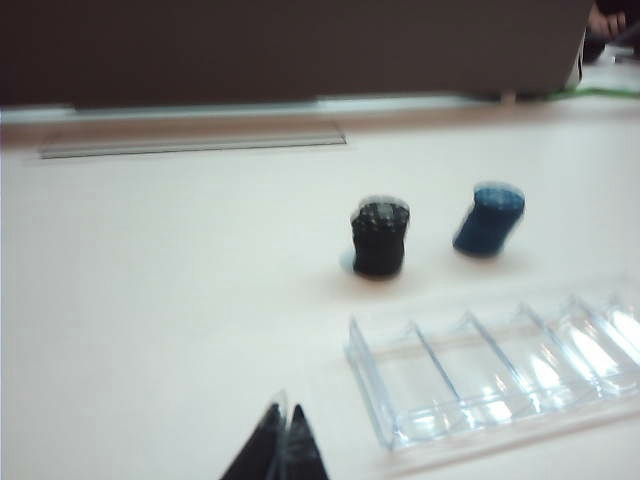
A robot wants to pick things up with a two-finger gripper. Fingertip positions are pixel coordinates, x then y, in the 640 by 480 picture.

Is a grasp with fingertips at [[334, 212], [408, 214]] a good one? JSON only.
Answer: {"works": false, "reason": "misses"}

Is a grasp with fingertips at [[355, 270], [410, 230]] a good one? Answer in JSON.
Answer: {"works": true}

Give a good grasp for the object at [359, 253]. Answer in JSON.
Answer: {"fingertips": [[336, 242], [419, 251]]}

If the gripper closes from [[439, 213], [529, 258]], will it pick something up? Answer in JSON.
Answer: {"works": true}

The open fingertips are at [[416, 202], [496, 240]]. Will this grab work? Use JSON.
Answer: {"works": false, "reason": "finger_hits_object"}

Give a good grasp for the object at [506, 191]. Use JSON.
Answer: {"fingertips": [[449, 221], [530, 239]]}

